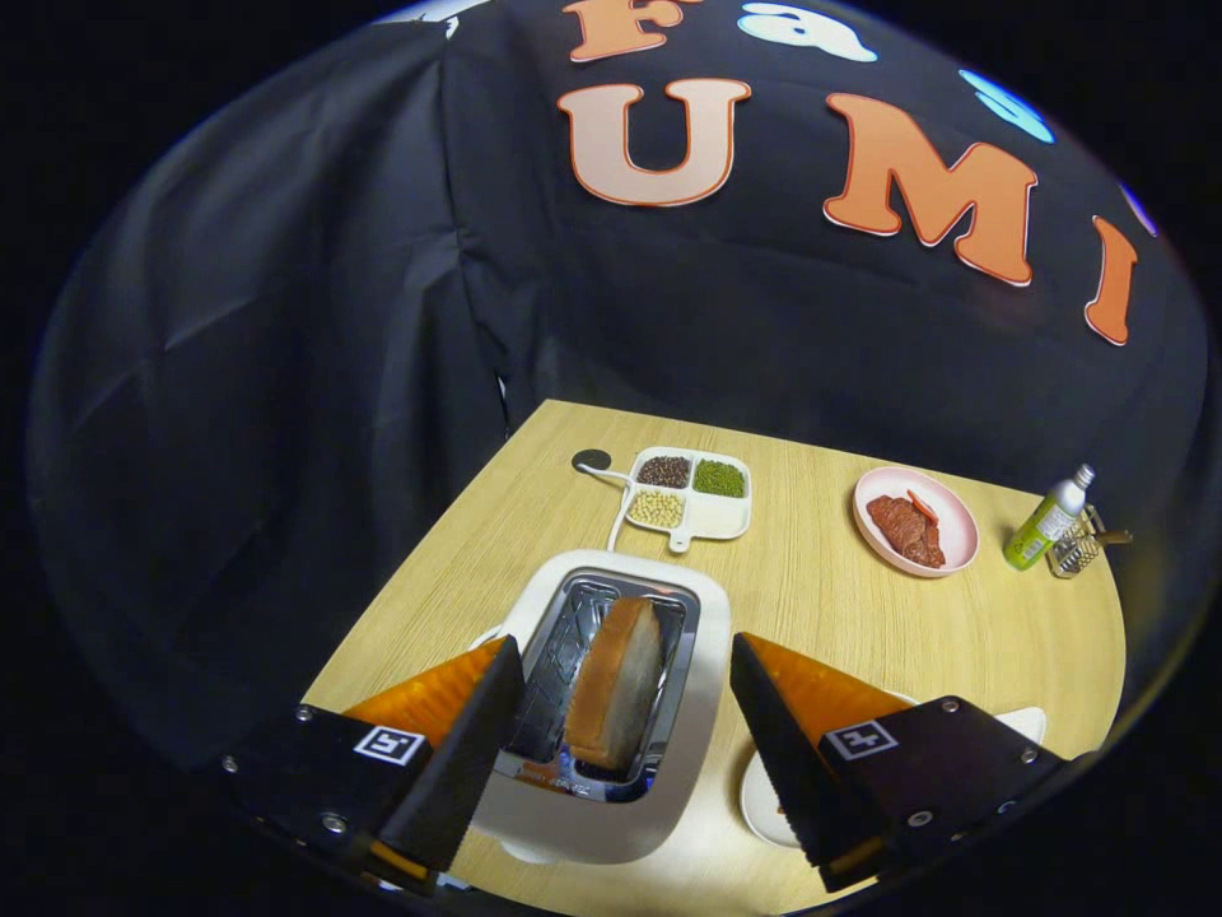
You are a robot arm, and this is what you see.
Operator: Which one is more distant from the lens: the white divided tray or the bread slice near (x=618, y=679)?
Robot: white divided tray
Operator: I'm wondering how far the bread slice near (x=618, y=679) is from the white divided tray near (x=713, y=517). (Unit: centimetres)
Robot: 36.2
